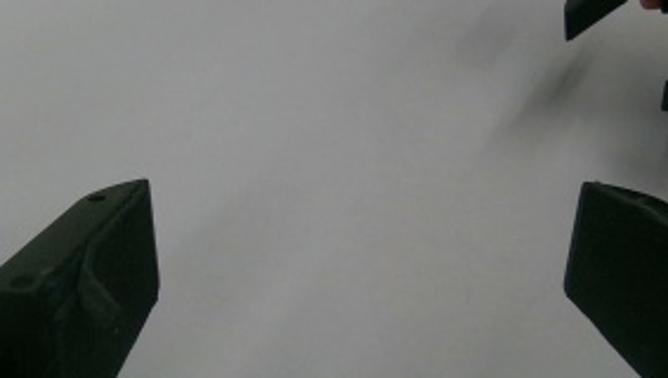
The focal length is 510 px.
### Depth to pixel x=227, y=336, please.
193 millimetres

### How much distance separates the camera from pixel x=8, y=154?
208 millimetres

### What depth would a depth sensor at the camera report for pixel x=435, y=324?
222 millimetres

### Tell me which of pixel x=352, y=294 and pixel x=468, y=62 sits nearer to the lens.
Pixel x=352, y=294

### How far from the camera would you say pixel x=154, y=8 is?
278 millimetres

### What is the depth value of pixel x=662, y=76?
379 millimetres

